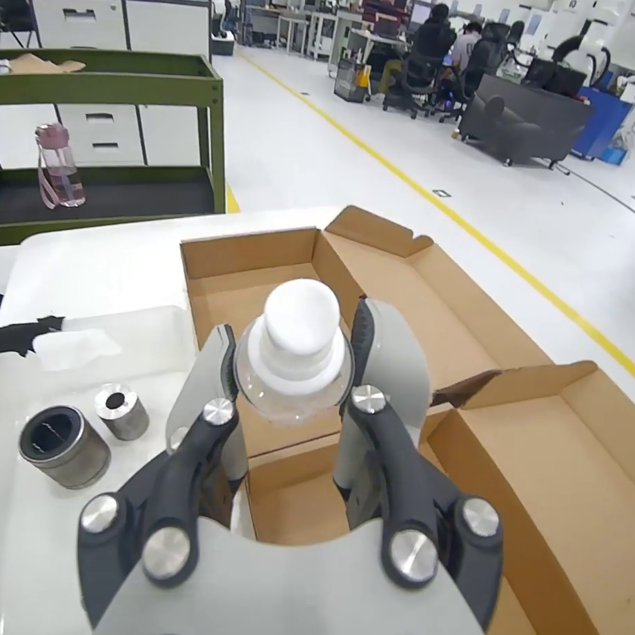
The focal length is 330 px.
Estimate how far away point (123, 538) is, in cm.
6.4
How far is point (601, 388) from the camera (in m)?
0.390
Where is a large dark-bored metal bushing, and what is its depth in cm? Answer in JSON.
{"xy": [65, 444], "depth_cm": 26.0}
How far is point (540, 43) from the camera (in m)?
2.798
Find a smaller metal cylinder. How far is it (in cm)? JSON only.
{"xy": [121, 411], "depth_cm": 30.4}
